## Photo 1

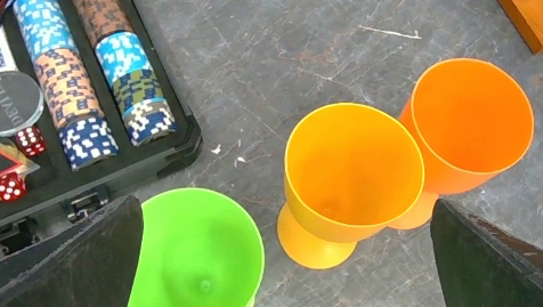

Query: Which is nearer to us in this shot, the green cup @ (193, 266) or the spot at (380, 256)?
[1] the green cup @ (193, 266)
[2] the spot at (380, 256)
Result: 1
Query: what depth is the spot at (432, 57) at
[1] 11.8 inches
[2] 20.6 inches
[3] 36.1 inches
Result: 2
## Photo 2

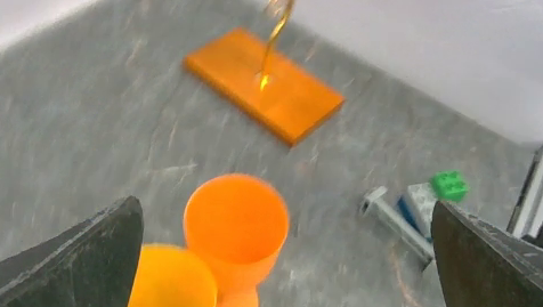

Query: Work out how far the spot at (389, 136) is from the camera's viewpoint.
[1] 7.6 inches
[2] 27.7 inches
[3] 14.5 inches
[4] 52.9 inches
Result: 2
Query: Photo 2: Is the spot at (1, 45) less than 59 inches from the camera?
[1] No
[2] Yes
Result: 2
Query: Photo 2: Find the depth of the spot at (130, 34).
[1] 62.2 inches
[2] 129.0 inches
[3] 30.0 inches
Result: 3
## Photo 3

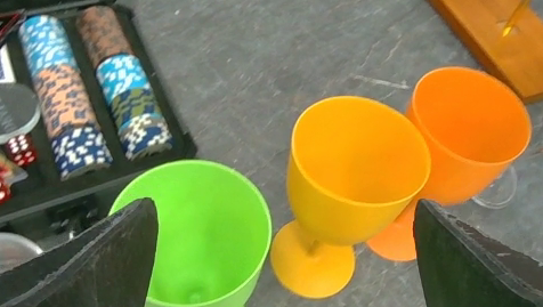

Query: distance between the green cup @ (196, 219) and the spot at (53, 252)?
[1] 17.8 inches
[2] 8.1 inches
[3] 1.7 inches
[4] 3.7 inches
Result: 2
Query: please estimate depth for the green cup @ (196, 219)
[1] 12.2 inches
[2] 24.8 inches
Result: 1
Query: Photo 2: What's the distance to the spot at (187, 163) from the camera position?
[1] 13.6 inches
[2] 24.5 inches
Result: 2
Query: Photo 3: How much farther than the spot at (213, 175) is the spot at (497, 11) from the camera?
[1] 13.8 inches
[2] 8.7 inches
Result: 1
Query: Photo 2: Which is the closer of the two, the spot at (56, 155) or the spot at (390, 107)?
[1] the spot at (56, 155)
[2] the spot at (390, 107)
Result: 1
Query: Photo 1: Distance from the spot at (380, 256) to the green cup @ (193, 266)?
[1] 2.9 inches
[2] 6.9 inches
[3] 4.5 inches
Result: 2
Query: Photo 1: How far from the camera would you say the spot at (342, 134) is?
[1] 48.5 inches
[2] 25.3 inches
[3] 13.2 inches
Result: 3
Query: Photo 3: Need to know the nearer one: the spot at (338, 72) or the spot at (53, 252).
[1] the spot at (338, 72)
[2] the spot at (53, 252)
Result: 2
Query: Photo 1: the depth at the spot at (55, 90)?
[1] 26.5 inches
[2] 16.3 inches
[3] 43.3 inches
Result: 2
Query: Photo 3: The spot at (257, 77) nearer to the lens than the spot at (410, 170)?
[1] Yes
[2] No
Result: 2
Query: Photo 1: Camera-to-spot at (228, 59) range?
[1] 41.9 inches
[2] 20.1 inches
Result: 2
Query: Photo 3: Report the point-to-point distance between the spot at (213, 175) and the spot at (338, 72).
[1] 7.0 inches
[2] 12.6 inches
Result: 2
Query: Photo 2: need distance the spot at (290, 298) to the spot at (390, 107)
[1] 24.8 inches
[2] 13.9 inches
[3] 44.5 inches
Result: 2
